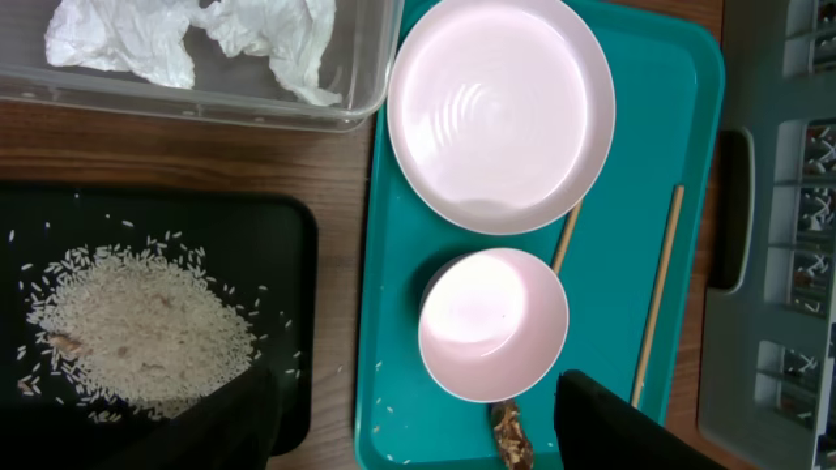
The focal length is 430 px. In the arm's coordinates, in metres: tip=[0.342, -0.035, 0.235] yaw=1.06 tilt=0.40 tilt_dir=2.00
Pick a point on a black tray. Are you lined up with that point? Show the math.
Black tray: pixel (254, 230)
Spot straight below the gripper: (341, 239)
Offset right in the image ≈ -0.064 m
Offset up in the image ≈ 0.009 m
Image right, in the arm's axes = (cos(yaw), sin(yaw)) = (cos(1.06), sin(1.06)) = (0.489, 0.872)
Image up, in the arm's axes = (-sin(yaw), cos(yaw)) = (-0.872, 0.489)
Move = offset right · image right + offset up · image up = -0.064 · (0.489, 0.872) + 0.009 · (-0.872, 0.489) = (-0.039, -0.051) m
Goal = tip + move = (0.342, -0.035) + (-0.039, -0.051) = (0.303, -0.086) m
Distance to move = √((-0.039)² + (-0.051)²) = 0.064 m
Lined up (within 0.02 m)? 0.064 ≥ 0.02, so no
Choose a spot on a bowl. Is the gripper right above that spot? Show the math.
Bowl: pixel (494, 308)
Spot straight below the gripper: (341, 239)
Offset right in the image ≈ 0.126 m
Offset up in the image ≈ -0.061 m
Image right, in the arm's axes = (cos(yaw), sin(yaw)) = (cos(1.06), sin(1.06)) = (0.489, 0.872)
Image up, in the arm's axes = (-sin(yaw), cos(yaw)) = (-0.872, 0.489)
Move = offset right · image right + offset up · image up = 0.126 · (0.489, 0.872) + (-0.061) · (-0.872, 0.489) = (0.115, 0.080) m
Goal = tip + move = (0.342, -0.035) + (0.115, 0.080) = (0.457, 0.045) m
Distance to move = √(0.115² + 0.080²) = 0.140 m
Lined up (within 0.02 m)? 0.140 ≥ 0.02, so no
